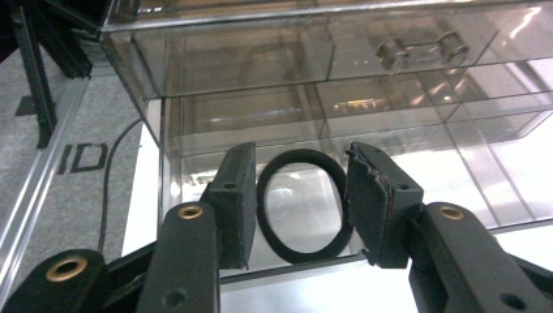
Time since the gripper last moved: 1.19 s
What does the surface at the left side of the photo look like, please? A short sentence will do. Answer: It is a grey, speckled surface with dark lettering on it.
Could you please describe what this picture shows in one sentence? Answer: A black two-fingered gripper holds a black ring in front of an open, clear plastic drawer unit.
How far into the scene is the moulded handle near [423, 48], counting from the camera? Answer: 4.5 inches
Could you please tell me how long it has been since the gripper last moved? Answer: 1.19 s
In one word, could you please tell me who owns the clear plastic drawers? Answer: Unknown
